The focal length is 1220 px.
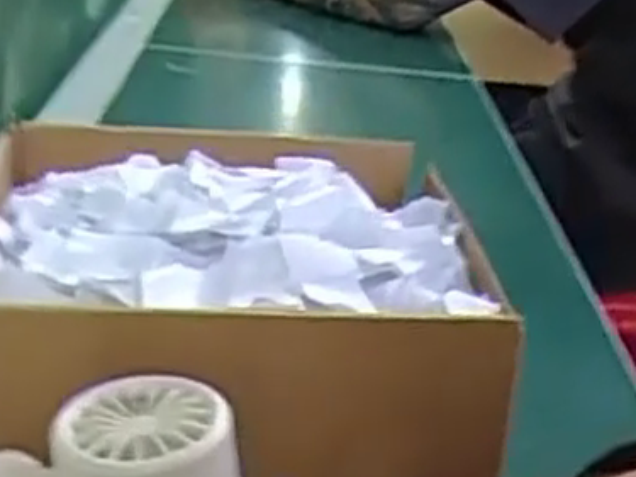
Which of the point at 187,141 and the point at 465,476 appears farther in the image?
the point at 187,141

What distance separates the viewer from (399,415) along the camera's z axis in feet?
1.428

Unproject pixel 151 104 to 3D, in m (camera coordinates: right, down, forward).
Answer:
(-0.143, -0.115, 1.040)

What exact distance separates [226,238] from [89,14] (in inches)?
68.72

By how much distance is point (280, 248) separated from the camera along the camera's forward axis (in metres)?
0.453

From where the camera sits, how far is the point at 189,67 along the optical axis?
1025mm

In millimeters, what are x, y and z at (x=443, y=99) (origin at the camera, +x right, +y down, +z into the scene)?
(113, -126, 1103)

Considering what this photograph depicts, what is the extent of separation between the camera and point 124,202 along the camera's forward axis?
48.7cm

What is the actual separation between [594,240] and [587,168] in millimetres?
86

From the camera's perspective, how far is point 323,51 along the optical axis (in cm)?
111.1

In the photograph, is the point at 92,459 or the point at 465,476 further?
the point at 465,476

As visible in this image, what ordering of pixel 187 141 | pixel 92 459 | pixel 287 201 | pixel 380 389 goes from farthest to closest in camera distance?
pixel 187 141
pixel 287 201
pixel 380 389
pixel 92 459

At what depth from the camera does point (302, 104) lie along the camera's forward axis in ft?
3.578

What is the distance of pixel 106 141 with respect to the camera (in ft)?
1.906

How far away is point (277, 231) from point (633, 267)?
100.5 centimetres

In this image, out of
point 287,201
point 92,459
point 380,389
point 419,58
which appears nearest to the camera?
point 92,459

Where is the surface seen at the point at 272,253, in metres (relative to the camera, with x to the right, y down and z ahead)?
(-0.017, 0.006, 0.449)

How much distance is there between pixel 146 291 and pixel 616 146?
96.6 cm

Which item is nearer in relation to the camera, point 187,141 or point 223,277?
point 223,277

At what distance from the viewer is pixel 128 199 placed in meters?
0.491

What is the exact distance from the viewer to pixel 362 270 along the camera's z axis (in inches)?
17.92

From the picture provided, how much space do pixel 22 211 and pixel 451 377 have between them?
18.8cm

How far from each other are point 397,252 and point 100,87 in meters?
0.841
